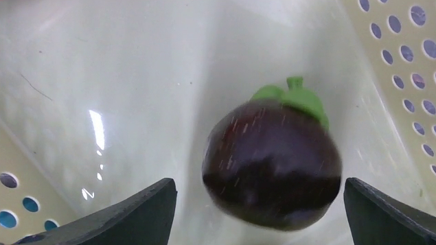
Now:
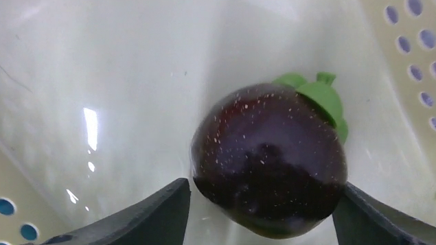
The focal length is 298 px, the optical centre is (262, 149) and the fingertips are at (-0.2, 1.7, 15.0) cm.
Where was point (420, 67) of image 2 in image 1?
[402, 77]
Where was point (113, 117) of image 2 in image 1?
[124, 122]
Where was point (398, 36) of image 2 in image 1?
[382, 49]
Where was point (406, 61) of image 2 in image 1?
[390, 71]
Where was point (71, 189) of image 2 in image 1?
[86, 188]
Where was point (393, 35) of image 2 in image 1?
[378, 48]
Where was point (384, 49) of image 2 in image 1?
[371, 60]
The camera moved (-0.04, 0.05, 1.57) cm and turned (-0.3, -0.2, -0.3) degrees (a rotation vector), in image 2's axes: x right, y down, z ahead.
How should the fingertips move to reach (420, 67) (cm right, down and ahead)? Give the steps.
Match in image 1: (402, 77)
Lens distortion: small
Without the rotation = (402, 77) rotated by (0.3, 0.2, 0.3) degrees = (404, 76)
Shift in x = 404 - 420 = -16 px
Pixels from centre = 404 - 262 = 142 px
Depth = (focal length · move right - pixels from centre · move ahead) / shift = (298 · (-0.04) - 142 · 1.57) / (-16) = (-11.92 - 222.94) / (-16) = -234.86 / (-16) = 14.7 cm
Right of the camera = (x - centre x) · depth / focal length = (420 - 262) · 14.7 / 298 = 7.8 cm
Down from the camera = (y - centre y) · depth / focal length = (67 - 149) · 14.7 / 298 = -4.0 cm
Offset = (right, down, depth) - fingertips = (7.8, -4.0, 14.7) - (-0.2, 1.7, 15.0) = (8.0, -5.7, -0.3) cm
Is that point where the fingertips would close? no
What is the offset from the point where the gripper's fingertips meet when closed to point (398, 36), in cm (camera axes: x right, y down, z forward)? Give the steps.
Match in image 1: (382, 49)
Lens distortion: small
Without the rotation = (382, 49) rotated by (0.3, 0.2, 0.3) degrees = (384, 48)
Shift in x = 384 - 398 = -14 px
Pixels from centre = 384 - 262 = 122 px
Depth = (focal length · move right - pixels from centre · move ahead) / shift = (298 · (-0.04) - 122 · 1.57) / (-14) = (-11.92 - 191.54) / (-14) = -203.46 / (-14) = 14.5 cm
Right of the camera = (x - centre x) · depth / focal length = (398 - 262) · 14.5 / 298 = 6.6 cm
Down from the camera = (y - centre y) · depth / focal length = (36 - 149) · 14.5 / 298 = -5.5 cm
Offset = (right, down, depth) - fingertips = (6.6, -5.5, 14.5) - (-0.2, 1.7, 15.0) = (6.8, -7.2, -0.5) cm
Is that point where the fingertips would close? no
